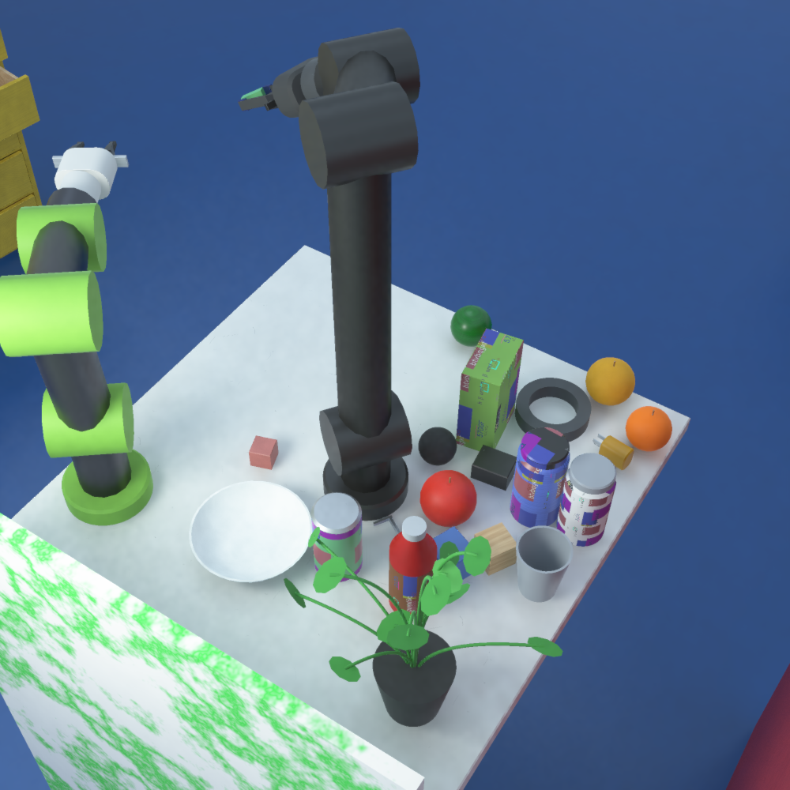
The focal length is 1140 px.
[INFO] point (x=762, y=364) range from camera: 9 ft
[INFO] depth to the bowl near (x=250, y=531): 5 ft
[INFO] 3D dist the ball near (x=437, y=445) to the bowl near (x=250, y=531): 1 ft
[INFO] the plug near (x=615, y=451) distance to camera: 5 ft
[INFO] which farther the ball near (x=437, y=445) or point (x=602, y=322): point (x=602, y=322)
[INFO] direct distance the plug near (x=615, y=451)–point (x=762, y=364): 4 ft
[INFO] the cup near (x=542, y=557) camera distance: 5 ft
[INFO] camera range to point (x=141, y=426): 6 ft
